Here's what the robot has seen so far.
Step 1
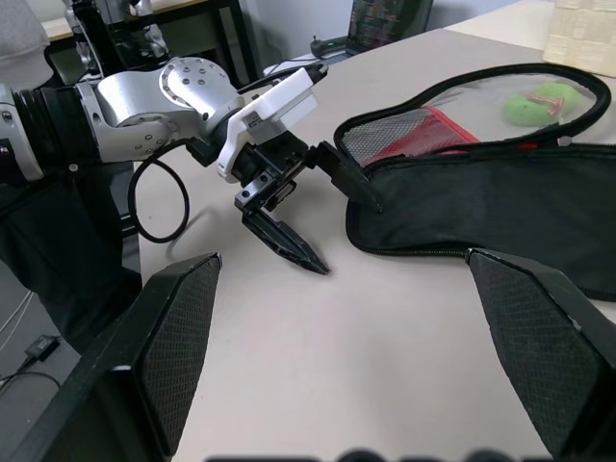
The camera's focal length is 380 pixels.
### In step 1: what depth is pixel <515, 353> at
0.080m

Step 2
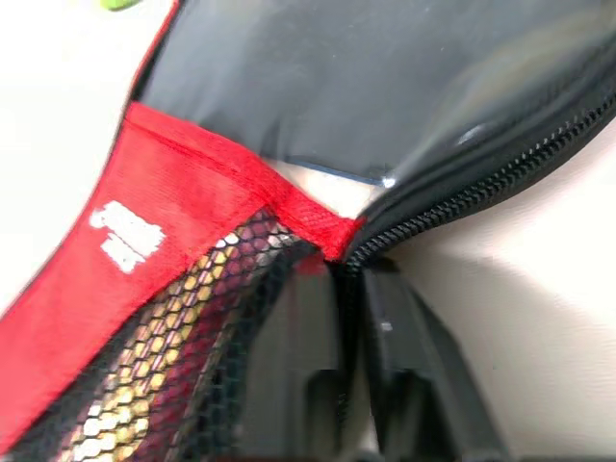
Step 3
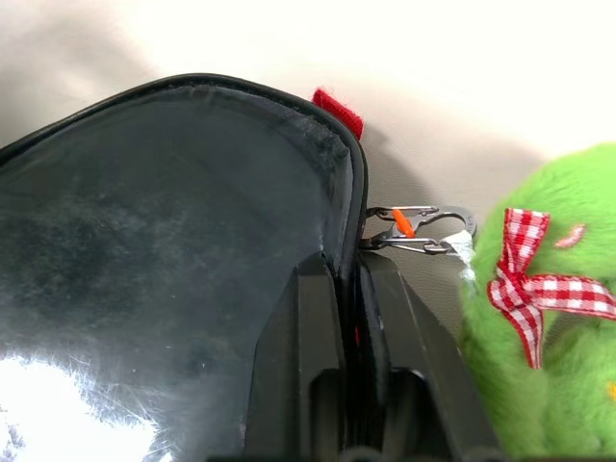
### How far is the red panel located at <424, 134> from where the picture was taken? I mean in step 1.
0.394m

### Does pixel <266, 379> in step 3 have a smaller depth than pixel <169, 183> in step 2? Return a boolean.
True

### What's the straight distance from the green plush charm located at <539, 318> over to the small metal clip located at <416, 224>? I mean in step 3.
0.036m

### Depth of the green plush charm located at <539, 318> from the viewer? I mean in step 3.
0.086m

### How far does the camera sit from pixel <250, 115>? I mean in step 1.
0.241m

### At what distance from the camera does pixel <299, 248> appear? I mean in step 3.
0.106m

